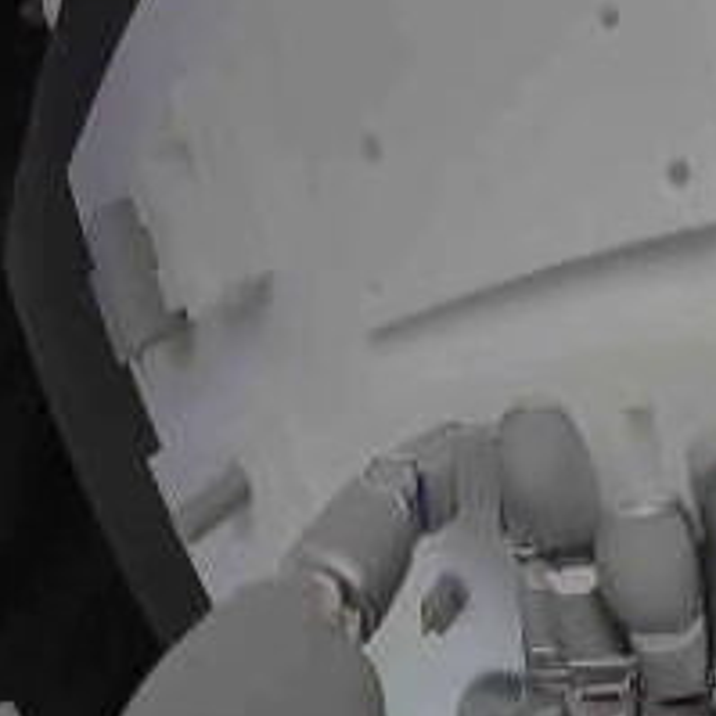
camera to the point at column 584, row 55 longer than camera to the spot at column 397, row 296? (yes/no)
No.
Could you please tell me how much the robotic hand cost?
The photo can't show its price.
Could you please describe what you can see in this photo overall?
A grey robotic hand with jointed fingers reaches in from the bottom of the view, over a pale surface. The surface has a few small dark spots, a long curved ridge or groove, and some short grey pieces or protrusions near the left side. A dark border runs along the left, and the image is rather blurry.
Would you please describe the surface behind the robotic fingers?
It is a pale grey or off-white surface with a few small dark spots.
